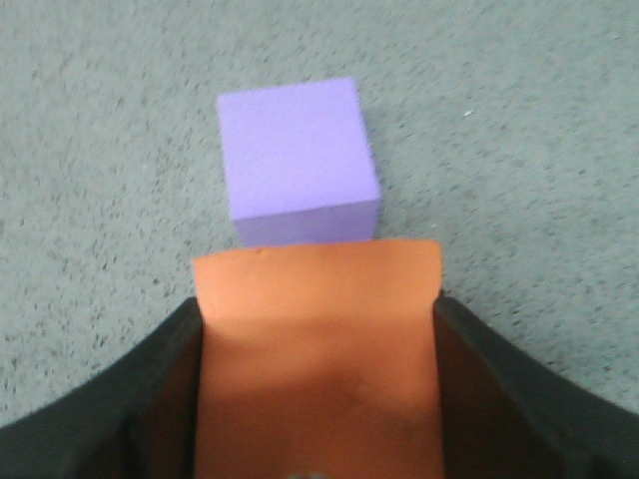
Determine whether pixel 341,115 or pixel 124,258 is closer to the camera.
Answer:
Pixel 341,115
Determine whether pixel 342,123 or pixel 579,246 is closer to the camera.
Answer:
Pixel 342,123
Determine whether pixel 432,402 or pixel 271,156 is closer to the camera.
Answer:
Pixel 432,402
